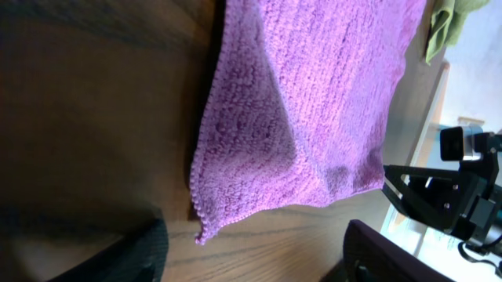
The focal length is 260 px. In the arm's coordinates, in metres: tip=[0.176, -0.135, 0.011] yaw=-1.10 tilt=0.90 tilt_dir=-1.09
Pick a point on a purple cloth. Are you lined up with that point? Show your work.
Purple cloth: at (311, 66)
Going straight down, the gripper lands at: (213, 209)
Gap right in the picture ≈ 0.084 m
Gap up in the picture ≈ 0.047 m
Picture right, in the arm's axes = (cos(yaw), sin(yaw)) = (cos(-1.10), sin(-1.10)) = (0.454, -0.891)
Picture up, in the arm's axes = (-sin(yaw), cos(yaw)) = (0.891, 0.454)
Move = gap right · picture right + gap up · picture up = 0.084 · (0.454, -0.891) + 0.047 · (0.891, 0.454) = (0.080, -0.054) m
Goal = tip + move = (0.176, -0.135) + (0.080, -0.054) = (0.256, -0.189) m
Distance to move = √(0.080² + (-0.054)²) = 0.097 m
Lined up (within 0.02 m)? 0.097 ≥ 0.02, so no
